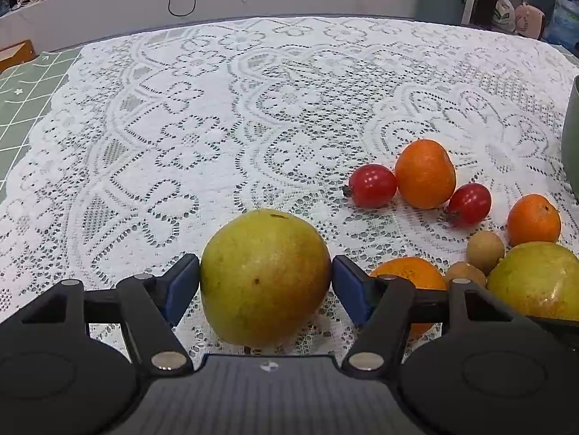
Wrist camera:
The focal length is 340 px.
[request] How much is the width of the red fruit at 370,188?
[reply] 31 mm
[request] Work out how far the red fruit at 370,188 is from the camera's viewpoint.
[reply] 211 mm
